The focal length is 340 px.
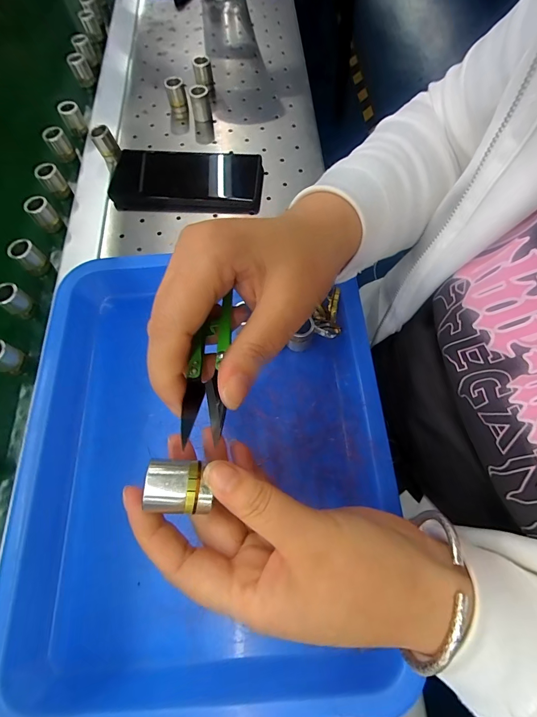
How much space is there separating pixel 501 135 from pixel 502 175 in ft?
0.07

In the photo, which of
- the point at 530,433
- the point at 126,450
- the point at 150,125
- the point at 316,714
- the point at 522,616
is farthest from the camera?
the point at 150,125

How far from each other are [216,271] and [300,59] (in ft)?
1.64

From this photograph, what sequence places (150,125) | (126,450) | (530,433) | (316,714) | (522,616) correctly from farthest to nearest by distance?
(150,125), (126,450), (316,714), (530,433), (522,616)

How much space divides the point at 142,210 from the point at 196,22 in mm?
364

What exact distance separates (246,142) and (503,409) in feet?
1.31

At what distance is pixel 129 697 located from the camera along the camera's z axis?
0.20 metres

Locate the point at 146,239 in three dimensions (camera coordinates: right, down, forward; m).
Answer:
(-0.127, -0.124, 0.359)

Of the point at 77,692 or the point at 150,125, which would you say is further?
the point at 150,125

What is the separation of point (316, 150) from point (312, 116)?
6.3 cm

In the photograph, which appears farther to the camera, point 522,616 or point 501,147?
point 501,147

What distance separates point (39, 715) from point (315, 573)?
194mm

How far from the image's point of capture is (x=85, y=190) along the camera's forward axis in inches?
16.46

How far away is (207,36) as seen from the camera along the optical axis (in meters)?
0.50

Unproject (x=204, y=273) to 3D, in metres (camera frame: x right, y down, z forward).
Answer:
(-0.026, -0.034, 0.139)

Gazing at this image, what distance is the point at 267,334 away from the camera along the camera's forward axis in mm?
146

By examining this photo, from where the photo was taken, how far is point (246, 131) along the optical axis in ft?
1.38

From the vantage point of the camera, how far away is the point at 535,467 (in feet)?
0.55

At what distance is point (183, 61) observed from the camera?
48.8 centimetres

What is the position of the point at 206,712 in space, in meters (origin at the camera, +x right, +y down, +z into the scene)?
(-0.034, 0.196, 0.190)

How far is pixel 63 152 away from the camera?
0.41m

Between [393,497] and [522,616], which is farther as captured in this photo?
[393,497]

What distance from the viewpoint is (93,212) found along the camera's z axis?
424 mm
